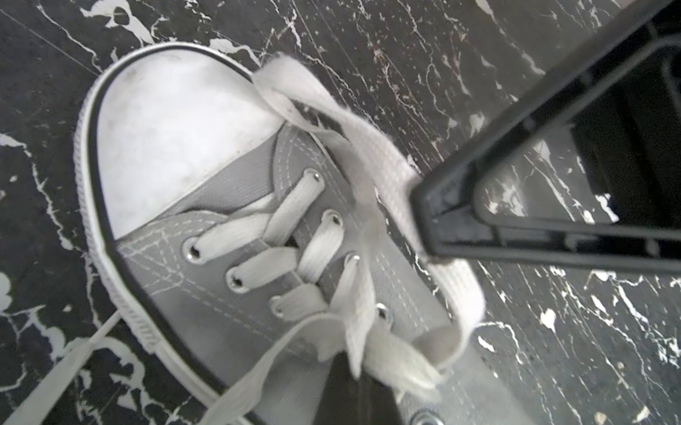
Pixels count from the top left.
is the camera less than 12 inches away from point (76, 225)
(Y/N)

Y

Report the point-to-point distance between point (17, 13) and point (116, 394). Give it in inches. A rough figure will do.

6 inches

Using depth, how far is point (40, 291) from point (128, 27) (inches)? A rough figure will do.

4 inches

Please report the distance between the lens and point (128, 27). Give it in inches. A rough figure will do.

7 inches

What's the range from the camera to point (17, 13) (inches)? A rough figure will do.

6 inches

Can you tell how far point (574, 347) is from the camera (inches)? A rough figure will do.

8 inches

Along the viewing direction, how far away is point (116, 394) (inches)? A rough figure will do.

5 inches

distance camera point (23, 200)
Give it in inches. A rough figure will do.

6 inches

